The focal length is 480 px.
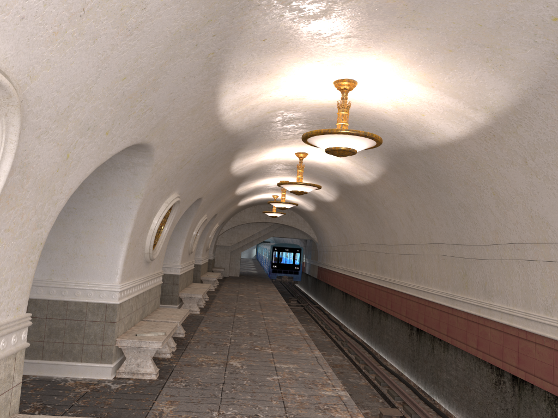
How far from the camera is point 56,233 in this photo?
6.34 metres

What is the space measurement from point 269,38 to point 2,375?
3.47 m

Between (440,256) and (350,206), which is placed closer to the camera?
(440,256)

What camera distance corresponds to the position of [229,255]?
2654 centimetres

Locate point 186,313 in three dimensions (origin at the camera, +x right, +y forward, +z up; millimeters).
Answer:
(-1739, 9098, -1965)

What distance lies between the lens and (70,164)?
3639mm

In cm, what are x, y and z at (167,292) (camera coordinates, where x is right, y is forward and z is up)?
(-283, 1229, -213)

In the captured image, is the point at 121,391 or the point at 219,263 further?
the point at 219,263

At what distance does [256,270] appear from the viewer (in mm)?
34836

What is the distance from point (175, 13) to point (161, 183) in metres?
3.71

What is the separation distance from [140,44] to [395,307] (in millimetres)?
10613

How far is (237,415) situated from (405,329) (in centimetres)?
753

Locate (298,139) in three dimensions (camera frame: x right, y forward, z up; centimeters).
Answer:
(39, 943, 137)

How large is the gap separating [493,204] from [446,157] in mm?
966

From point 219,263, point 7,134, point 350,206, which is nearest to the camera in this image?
point 7,134

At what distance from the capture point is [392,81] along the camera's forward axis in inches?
230

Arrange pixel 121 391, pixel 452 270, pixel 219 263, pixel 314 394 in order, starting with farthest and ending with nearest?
1. pixel 219 263
2. pixel 452 270
3. pixel 314 394
4. pixel 121 391

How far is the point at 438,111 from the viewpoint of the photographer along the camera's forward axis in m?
6.21

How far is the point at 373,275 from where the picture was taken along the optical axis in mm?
14709

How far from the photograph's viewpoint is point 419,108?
6.40 meters

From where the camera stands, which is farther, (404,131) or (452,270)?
(452,270)

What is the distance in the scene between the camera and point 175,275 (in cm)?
1234

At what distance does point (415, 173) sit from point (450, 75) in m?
3.61
